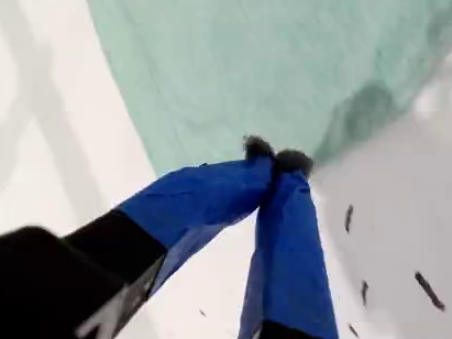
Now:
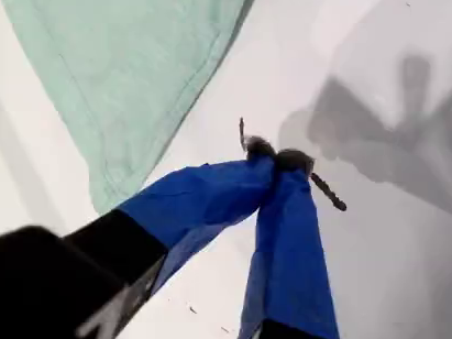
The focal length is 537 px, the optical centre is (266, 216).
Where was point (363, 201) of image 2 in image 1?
out of view
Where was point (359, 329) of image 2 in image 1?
out of view
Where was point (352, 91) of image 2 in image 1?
out of view
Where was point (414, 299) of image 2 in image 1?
out of view
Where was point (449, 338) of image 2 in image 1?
out of view
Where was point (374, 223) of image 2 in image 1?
out of view
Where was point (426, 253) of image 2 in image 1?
out of view
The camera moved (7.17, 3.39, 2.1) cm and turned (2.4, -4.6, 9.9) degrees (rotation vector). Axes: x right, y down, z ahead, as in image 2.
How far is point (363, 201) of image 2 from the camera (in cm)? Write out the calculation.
In image 1: out of view, so can't triangulate
Estimated depth ≈ 16.6 cm
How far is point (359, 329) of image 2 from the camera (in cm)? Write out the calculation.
In image 1: out of view, so can't triangulate
Estimated depth ≈ 18.5 cm
